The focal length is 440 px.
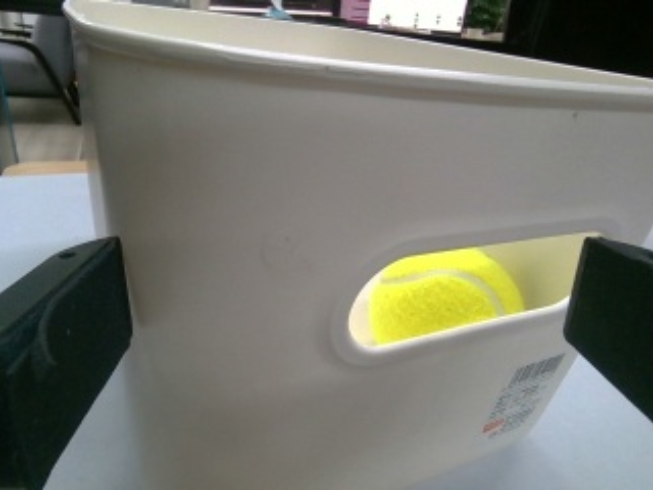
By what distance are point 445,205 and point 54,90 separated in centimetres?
274.7

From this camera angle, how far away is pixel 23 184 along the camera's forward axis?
35.1cm

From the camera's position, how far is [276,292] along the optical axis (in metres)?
0.088

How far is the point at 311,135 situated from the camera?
0.074 metres

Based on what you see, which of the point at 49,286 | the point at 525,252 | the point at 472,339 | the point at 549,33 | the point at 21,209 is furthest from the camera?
the point at 549,33

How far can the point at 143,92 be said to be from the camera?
0.063m

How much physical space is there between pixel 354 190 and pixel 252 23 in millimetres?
248

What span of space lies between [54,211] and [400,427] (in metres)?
0.302

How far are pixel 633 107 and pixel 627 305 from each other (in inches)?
2.11

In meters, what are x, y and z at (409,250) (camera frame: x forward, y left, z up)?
(0.097, -0.018, -0.001)

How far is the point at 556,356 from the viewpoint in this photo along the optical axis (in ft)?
0.530

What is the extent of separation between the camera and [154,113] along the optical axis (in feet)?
0.225

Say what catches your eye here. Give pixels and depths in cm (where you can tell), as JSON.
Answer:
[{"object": "barcode label", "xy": [523, 395], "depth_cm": 16.6}, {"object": "ball", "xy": [433, 297]}]

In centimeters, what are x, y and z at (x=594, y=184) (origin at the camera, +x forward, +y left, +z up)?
(11.7, -6.9, 1.5)

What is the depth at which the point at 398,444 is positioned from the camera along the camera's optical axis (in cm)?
14.1

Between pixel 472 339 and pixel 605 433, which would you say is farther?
pixel 605 433

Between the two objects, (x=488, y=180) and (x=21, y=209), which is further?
(x=21, y=209)

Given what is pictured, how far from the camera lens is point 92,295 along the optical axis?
0.069 m
